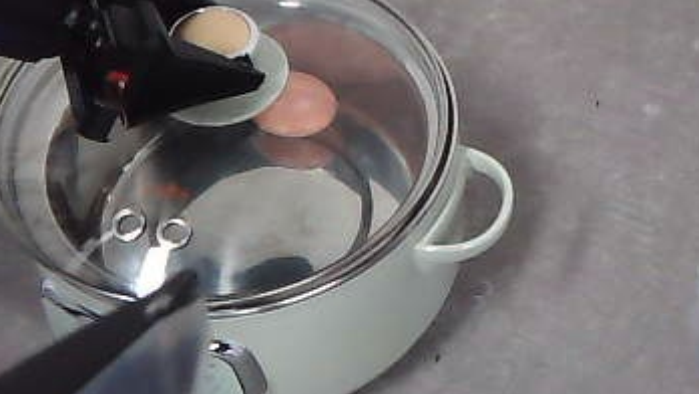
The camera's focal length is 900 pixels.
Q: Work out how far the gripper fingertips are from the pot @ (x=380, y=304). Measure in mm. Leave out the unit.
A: 330
